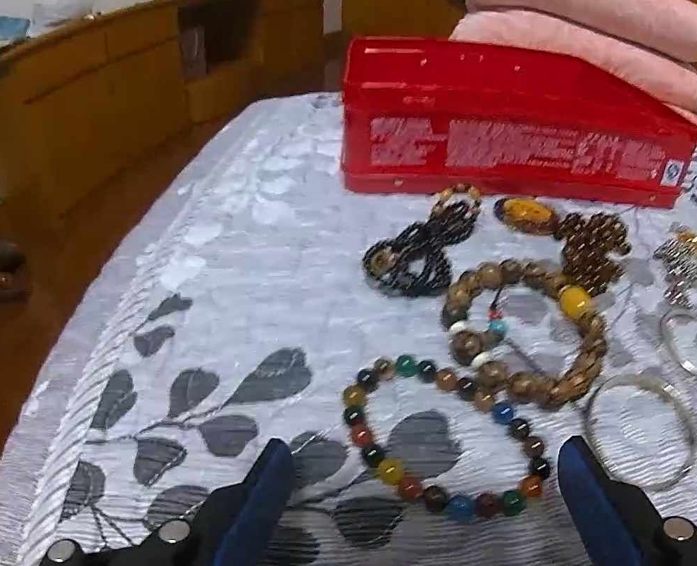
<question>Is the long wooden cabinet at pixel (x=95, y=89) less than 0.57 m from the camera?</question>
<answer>no</answer>
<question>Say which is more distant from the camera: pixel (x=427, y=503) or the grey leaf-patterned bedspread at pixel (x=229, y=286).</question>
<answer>the grey leaf-patterned bedspread at pixel (x=229, y=286)</answer>
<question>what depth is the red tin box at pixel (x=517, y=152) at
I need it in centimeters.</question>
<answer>23.6 cm</answer>
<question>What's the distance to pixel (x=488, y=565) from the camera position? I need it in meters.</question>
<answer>0.097 m</answer>
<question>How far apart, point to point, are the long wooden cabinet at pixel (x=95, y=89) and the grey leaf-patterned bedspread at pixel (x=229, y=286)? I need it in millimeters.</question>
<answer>1495 mm</answer>
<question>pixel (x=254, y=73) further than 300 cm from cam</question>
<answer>no</answer>
